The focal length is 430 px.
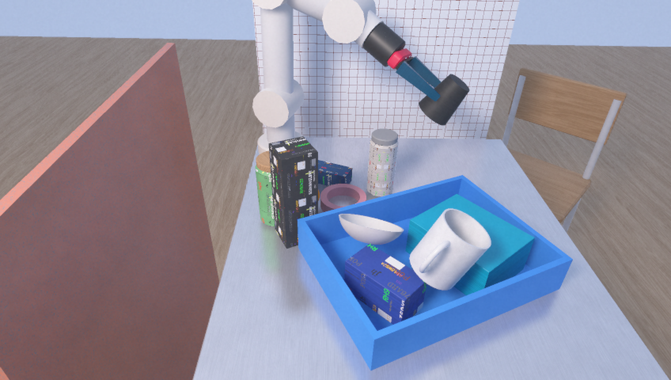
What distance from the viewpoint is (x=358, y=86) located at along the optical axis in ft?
4.383

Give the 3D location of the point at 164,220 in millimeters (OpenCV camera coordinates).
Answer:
(-421, 75, 1071)

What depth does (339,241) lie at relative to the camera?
894 millimetres

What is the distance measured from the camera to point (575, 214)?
243.8 cm

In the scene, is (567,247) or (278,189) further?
(567,247)

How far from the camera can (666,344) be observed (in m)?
1.738

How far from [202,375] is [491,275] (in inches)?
19.26

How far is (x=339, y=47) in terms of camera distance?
126.8cm

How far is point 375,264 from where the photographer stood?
29.15 inches

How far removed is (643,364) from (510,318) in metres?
0.199

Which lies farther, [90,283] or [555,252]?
[555,252]

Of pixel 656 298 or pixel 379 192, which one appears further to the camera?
pixel 656 298

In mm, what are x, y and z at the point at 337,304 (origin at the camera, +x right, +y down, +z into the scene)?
(3, 193, 731)

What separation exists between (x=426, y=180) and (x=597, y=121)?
111.2 cm

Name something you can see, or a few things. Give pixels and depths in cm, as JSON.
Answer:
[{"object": "box", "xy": [293, 185], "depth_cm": 80.0}, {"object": "cup", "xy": [446, 100], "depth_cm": 95.2}, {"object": "bowl", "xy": [367, 232], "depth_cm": 75.0}]

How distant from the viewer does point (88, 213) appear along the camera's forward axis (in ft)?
2.372

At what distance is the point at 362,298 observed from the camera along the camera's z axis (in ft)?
2.478

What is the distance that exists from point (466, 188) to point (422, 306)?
1.071 feet
